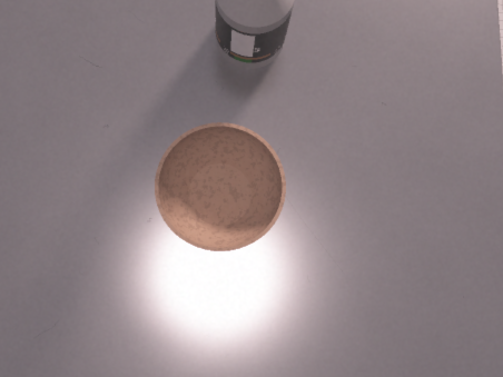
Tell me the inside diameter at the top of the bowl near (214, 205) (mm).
about 96 mm
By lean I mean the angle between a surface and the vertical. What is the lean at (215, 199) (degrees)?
about 90 degrees
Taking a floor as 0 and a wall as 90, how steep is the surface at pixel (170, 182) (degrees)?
about 57 degrees
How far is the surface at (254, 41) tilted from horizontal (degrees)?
about 90 degrees
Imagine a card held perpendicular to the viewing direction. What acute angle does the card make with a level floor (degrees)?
about 11 degrees
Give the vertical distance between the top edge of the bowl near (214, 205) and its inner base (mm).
about 38 mm
